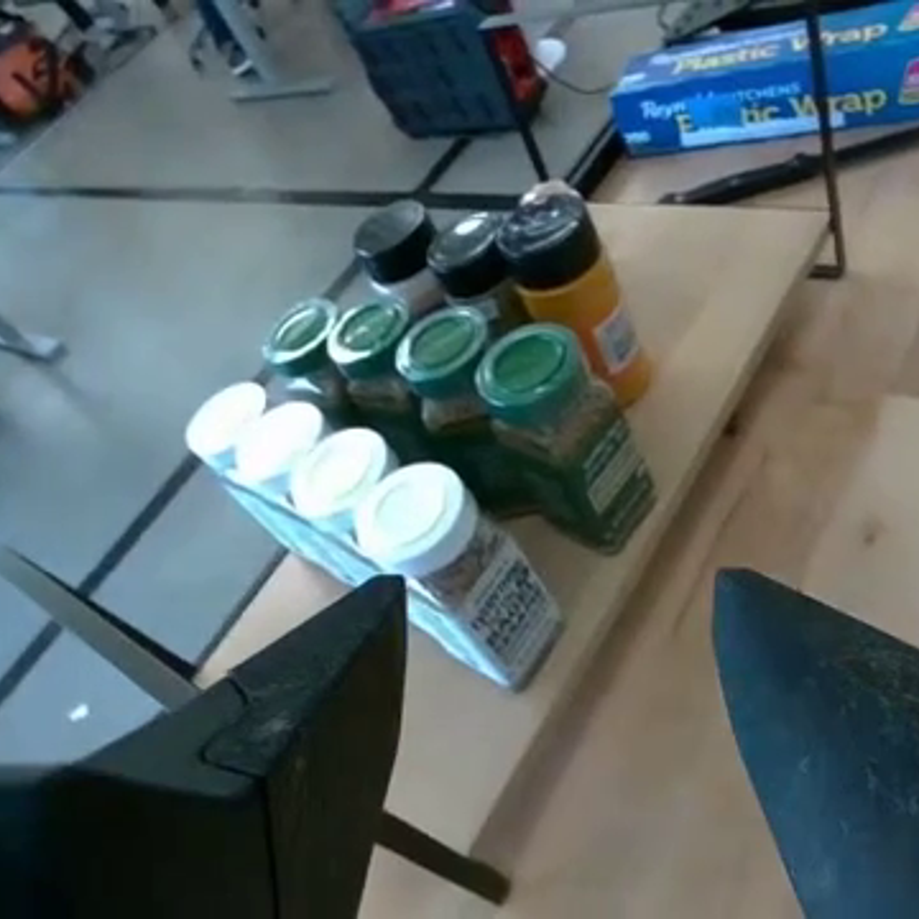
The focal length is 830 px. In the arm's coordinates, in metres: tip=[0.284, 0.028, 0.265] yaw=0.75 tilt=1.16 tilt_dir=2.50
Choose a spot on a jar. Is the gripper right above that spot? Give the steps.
Jar: pixel (557, 417)
Where the gripper would land: below the image
Error right in the image ≈ -0.029 m
Error up in the image ≈ 0.180 m
Image right, in the arm's axes = (cos(yaw), sin(yaw)) = (cos(0.75), sin(0.75)) = (0.732, 0.682)
Image up, in the arm's axes = (-sin(yaw), cos(yaw)) = (-0.682, 0.732)
Move = error right · image right + error up · image up = -0.029 · (0.732, 0.682) + 0.180 · (-0.682, 0.732) = (-0.144, 0.112) m
Goal = tip + move = (0.284, 0.028) + (-0.144, 0.112) = (0.140, 0.140) m
Distance to move = √((-0.144)² + 0.112²) = 0.182 m
Lined up (within 0.02 m)? 0.182 ≥ 0.02, so no
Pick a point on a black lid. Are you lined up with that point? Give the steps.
Black lid: pixel (399, 231)
Where the gripper would land: below the image
Error right in the image ≈ -0.097 m
Error up in the image ≈ 0.328 m
Image right, in the arm's axes = (cos(yaw), sin(yaw)) = (cos(0.75), sin(0.75)) = (0.732, 0.682)
Image up, in the arm's axes = (-sin(yaw), cos(yaw)) = (-0.682, 0.732)
Move = error right · image right + error up · image up = -0.097 · (0.732, 0.682) + 0.328 · (-0.682, 0.732) = (-0.295, 0.174) m
Goal = tip + move = (0.284, 0.028) + (-0.295, 0.174) = (-0.011, 0.202) m
Distance to move = √((-0.295)² + 0.174²) = 0.342 m
Lined up (within 0.02 m)? 0.342 ≥ 0.02, so no
